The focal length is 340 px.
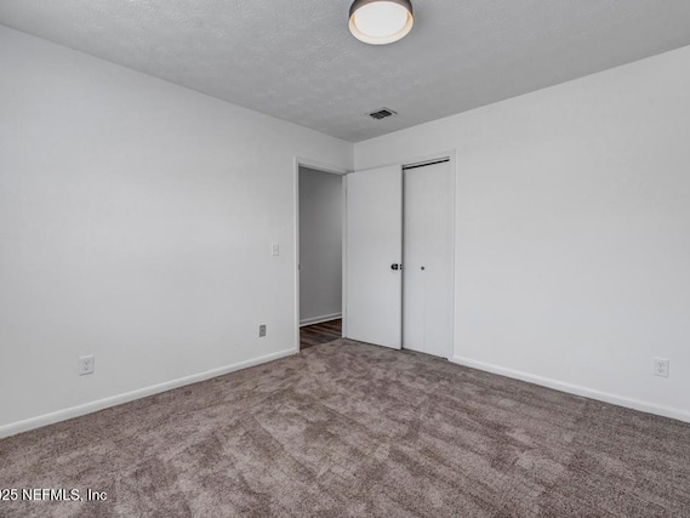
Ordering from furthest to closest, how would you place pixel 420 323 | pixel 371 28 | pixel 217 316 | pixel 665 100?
pixel 420 323 → pixel 217 316 → pixel 665 100 → pixel 371 28

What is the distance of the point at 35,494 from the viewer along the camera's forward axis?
65.7 inches

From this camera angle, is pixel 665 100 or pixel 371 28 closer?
pixel 371 28

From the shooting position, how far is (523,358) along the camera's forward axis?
9.60 feet

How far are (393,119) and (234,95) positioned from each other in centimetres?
157

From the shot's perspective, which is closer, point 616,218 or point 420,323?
point 616,218

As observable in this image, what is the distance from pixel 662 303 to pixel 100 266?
401cm

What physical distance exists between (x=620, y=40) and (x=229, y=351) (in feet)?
12.6

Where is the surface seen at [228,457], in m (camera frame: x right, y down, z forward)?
(-0.65, 1.12, 1.92)

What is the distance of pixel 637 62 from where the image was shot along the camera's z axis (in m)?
2.33

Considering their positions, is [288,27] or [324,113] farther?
[324,113]

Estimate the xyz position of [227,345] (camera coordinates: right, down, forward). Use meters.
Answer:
(-1.10, 0.81, 3.21)

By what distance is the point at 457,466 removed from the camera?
1.78 meters

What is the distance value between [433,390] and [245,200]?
8.03ft

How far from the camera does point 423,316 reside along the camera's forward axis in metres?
3.78

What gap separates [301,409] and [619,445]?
2.03 meters

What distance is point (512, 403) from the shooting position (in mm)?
2497

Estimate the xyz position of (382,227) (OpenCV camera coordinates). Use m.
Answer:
(0.46, -0.37, 3.99)

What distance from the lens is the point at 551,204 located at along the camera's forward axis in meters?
2.75

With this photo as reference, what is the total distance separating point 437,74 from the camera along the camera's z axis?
257 cm

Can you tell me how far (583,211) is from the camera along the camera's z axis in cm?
258

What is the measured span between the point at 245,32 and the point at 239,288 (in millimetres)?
2104

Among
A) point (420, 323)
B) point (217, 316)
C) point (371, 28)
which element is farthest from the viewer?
point (420, 323)
